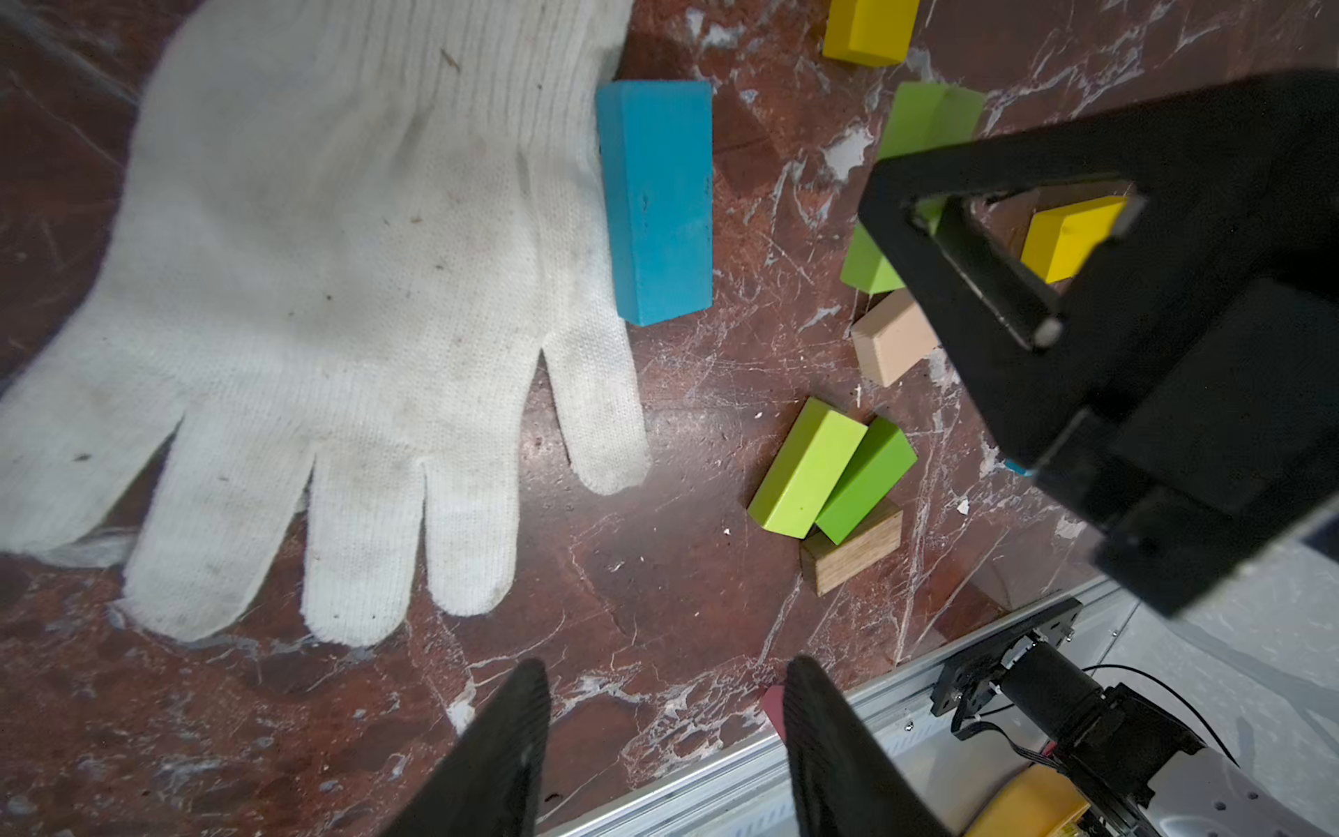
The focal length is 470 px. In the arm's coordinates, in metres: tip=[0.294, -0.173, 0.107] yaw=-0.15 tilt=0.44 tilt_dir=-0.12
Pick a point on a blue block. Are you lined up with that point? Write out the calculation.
Blue block: at (653, 114)
Going straight down, the gripper lands at: (555, 454)
Error right in the picture ~ 0.032 m
Error up in the picture ~ 0.099 m
Picture right, in the arm's axes = (cos(yaw), sin(yaw)) = (cos(-0.15), sin(-0.15)) = (0.989, -0.149)
Picture up, in the arm's axes = (-sin(yaw), cos(yaw)) = (0.149, 0.989)
Move = error right * picture right + error up * picture up = 0.032 * (0.989, -0.149) + 0.099 * (0.149, 0.989) = (0.046, 0.093) m
New position = tip + move = (0.294, -0.173) + (0.046, 0.093) = (0.340, -0.080) m
Distance to move = sqrt(0.046**2 + 0.093**2) = 0.104 m
Lined up (within 0.02 m)? 0.104 >= 0.02, so no
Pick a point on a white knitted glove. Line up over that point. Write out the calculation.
White knitted glove: at (360, 239)
Going straight down, the gripper lands at: (555, 454)
Error right in the picture ~ -0.043 m
Error up in the picture ~ 0.073 m
Picture right, in the arm's axes = (cos(yaw), sin(yaw)) = (cos(-0.15), sin(-0.15)) = (0.989, -0.149)
Picture up, in the arm's axes = (-sin(yaw), cos(yaw)) = (0.149, 0.989)
Move = error right * picture right + error up * picture up = -0.043 * (0.989, -0.149) + 0.073 * (0.149, 0.989) = (-0.032, 0.079) m
New position = tip + move = (0.294, -0.173) + (-0.032, 0.079) = (0.262, -0.094) m
Distance to move = sqrt((-0.032)**2 + 0.079**2) = 0.085 m
Lined up already (within 0.02 m)? 0.085 >= 0.02, so no
